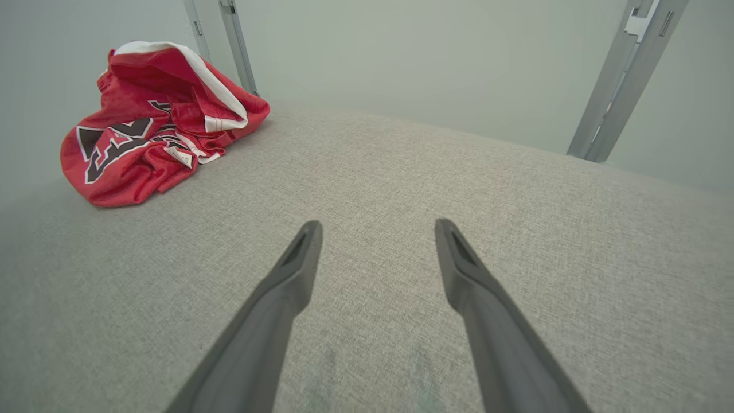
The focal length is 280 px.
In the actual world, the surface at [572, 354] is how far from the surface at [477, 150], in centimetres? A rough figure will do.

Approx. 24 cm.

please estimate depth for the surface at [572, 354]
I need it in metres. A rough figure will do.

Approx. 0.15 m.

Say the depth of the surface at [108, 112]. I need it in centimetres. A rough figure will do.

Approx. 28 cm.

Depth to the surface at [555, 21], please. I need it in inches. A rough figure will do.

Approx. 19 in.

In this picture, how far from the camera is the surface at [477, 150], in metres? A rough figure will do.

Approx. 0.33 m.

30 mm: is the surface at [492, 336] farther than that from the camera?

Yep.

